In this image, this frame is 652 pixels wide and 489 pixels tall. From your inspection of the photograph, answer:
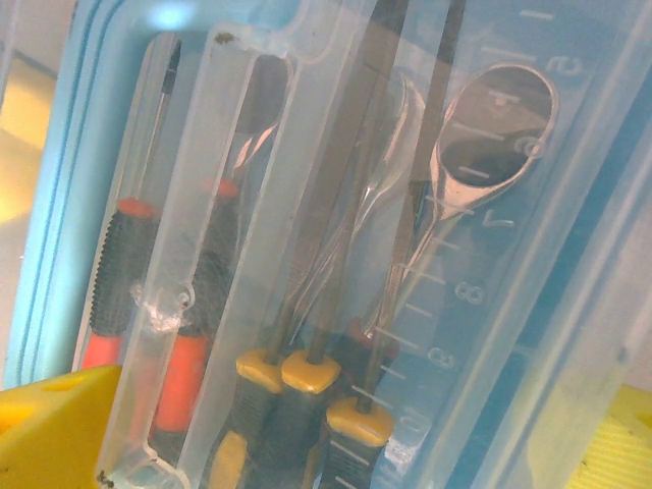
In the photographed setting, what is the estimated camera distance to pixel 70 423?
0.071 metres

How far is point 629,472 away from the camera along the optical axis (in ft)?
0.206

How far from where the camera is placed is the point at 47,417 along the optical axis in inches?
2.65

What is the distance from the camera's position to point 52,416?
6.8 centimetres
